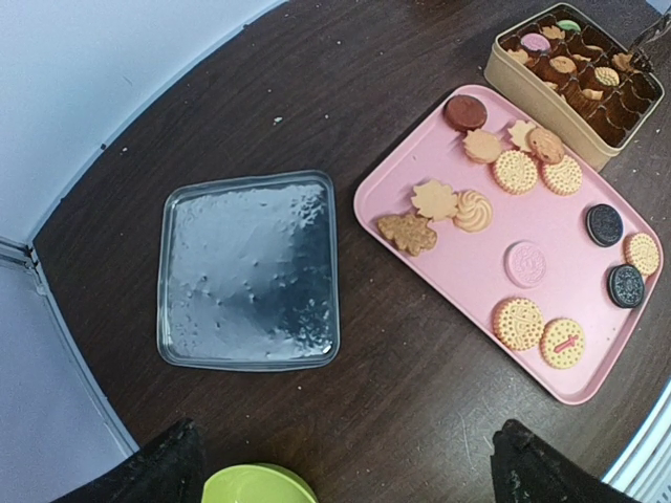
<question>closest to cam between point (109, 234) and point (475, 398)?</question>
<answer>point (475, 398)</answer>
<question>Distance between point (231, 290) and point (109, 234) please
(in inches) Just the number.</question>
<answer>7.4</answer>
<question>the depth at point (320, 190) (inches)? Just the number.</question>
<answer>13.5</answer>
